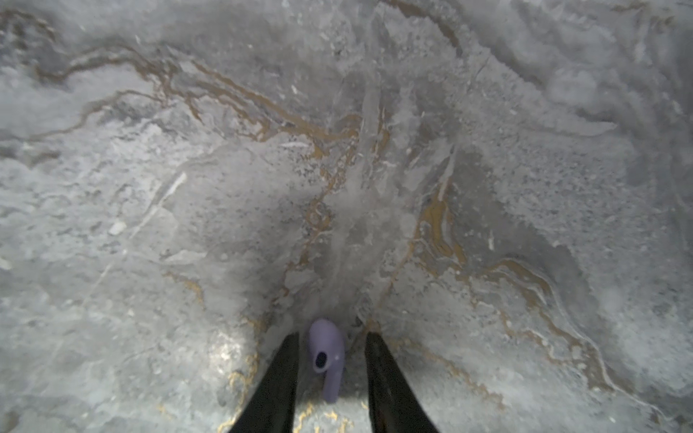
> How far into the scene is the surface at [354, 48], counting from the camera? Tell me briefly.
It's roughly 9.7cm from the lens.
> Measure the surface at [276, 196] to the surface at [442, 110], straight line. Tell me briefly.
It comes to 7.6cm.
> i need the depth for the surface at [365, 51]
Tell me briefly.
Somewhere near 9.7cm.
> Find the distance between the surface at [365, 51] and the surface at [354, 48]. Tell me briefly.
0.4cm
> what is distance of the surface at [400, 49] to the camera
Tell me briefly.
About 9.9cm from the camera.
> Now find how far the surface at [199, 246] is from the surface at [539, 128]. Tell me briefly.
Just about 15.1cm.
